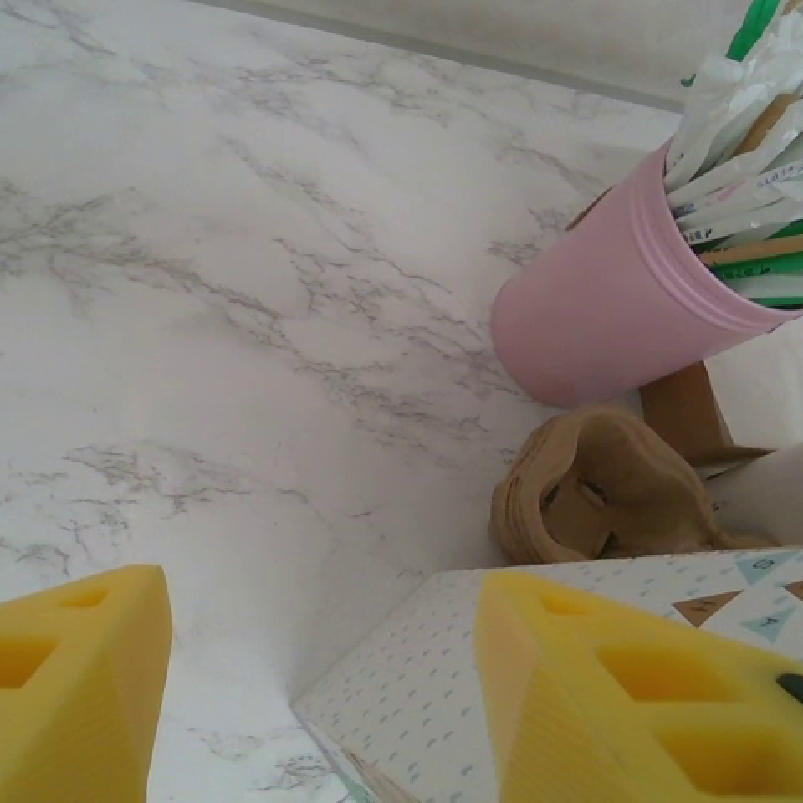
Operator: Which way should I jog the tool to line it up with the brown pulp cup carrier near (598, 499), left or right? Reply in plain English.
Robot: To grasp the brown pulp cup carrier near (598, 499), the jaws have to slide right.
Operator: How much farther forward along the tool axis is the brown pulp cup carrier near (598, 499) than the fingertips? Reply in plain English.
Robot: The gripper's remaining advance to be level with the brown pulp cup carrier near (598, 499) is 23.9 cm.
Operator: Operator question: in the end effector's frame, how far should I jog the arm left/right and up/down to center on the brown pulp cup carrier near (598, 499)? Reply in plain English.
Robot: In gripper coordinates, pointing the fingers straight at the brown pulp cup carrier near (598, 499) calls for a shift of 15.9 cm to the right and 16.4 cm down.
